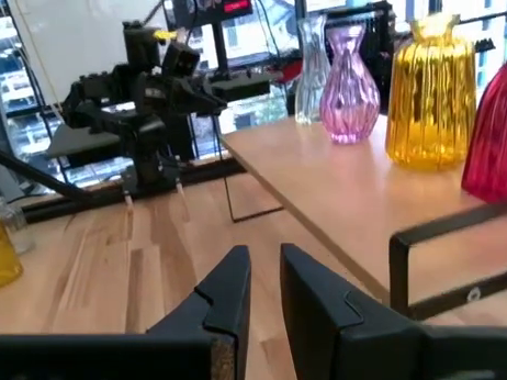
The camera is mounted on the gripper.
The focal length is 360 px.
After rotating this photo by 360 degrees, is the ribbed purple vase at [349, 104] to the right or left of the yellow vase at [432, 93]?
Left
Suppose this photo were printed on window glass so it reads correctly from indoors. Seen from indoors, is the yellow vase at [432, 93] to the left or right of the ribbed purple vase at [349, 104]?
Right
